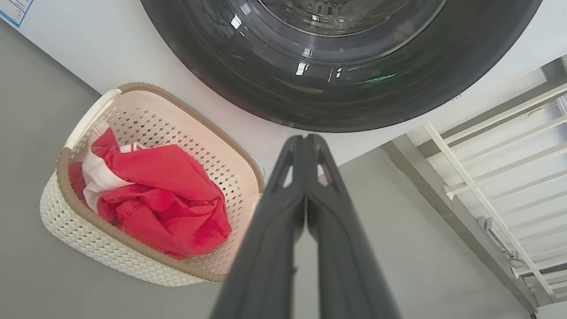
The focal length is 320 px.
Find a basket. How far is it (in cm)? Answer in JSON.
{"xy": [150, 119], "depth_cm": 55.2}
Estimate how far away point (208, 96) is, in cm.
54.7
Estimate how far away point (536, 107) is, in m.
1.598
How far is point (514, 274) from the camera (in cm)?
219.3
